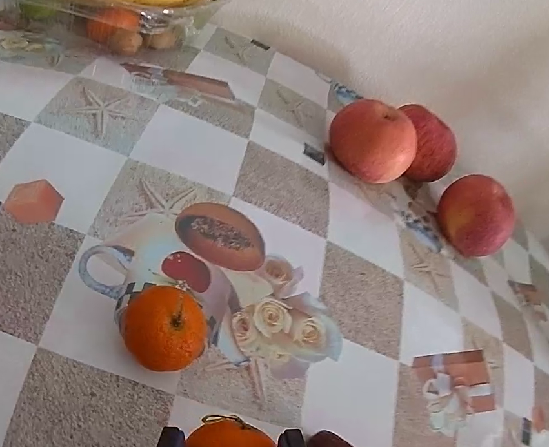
the depth at the spot at (306, 233)? A rough figure will do.
Answer:
Roughly 253 mm.
the depth at the spot at (153, 422)? A rough figure will do.
Answer:
Roughly 148 mm.
the depth at the spot at (26, 78)? A rough figure will do.
Answer:
Roughly 228 mm.
the depth at the spot at (194, 63)? A rough figure will do.
Answer:
Roughly 332 mm.
the depth at the spot at (176, 55)? A rough figure will do.
Answer:
Roughly 328 mm.
the depth at the spot at (418, 78)? A rough figure will do.
Answer:
Roughly 421 mm.
